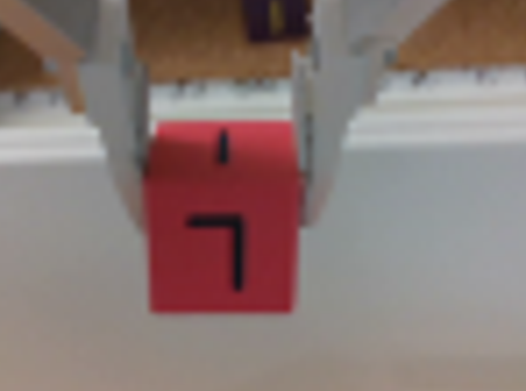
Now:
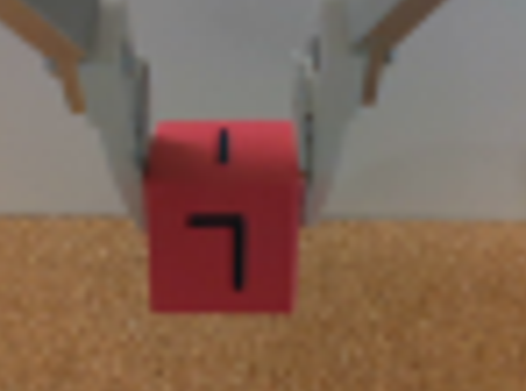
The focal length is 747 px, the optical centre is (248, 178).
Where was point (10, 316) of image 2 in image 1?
out of view
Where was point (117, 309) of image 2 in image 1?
out of view
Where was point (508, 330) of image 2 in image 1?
out of view
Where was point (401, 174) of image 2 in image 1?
[286, 374]
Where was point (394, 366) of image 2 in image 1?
out of view
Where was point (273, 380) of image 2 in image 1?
out of view
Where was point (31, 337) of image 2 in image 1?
out of view
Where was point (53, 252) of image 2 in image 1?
out of view
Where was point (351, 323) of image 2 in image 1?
out of view
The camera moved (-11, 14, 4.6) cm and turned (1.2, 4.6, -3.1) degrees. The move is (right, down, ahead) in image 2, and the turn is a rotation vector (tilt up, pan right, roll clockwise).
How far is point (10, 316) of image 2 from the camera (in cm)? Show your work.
Same point in image 1: out of view, so can't triangulate
Depth ≈ 40.6 cm
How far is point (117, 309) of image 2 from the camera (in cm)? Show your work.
Same point in image 1: out of view, so can't triangulate
Depth ≈ 41.0 cm
